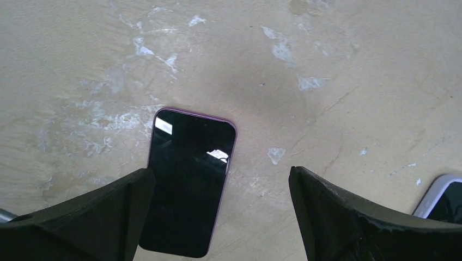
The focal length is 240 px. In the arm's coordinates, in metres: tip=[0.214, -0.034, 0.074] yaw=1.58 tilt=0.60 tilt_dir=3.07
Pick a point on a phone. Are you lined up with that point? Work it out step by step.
Phone: pixel (193, 140)
Going straight down, the gripper lands at: (221, 146)
Gap right in the image ~ -0.025 m
Gap up in the image ~ 0.006 m
Image right, in the arm's axes = (cos(yaw), sin(yaw)) = (cos(1.58), sin(1.58)) = (-0.009, 1.000)
Image up, in the arm's axes = (-sin(yaw), cos(yaw)) = (-1.000, -0.009)
Move = gap right * image right + gap up * image up = -0.025 * (-0.009, 1.000) + 0.006 * (-1.000, -0.009) = (-0.006, -0.025) m
Target = tip + move = (0.214, -0.034) + (-0.006, -0.025) = (0.208, -0.059) m
Length of the move = sqrt((-0.006)**2 + (-0.025)**2) = 0.026 m
Lined up (within 0.02 m)? 0.026 >= 0.02, so no
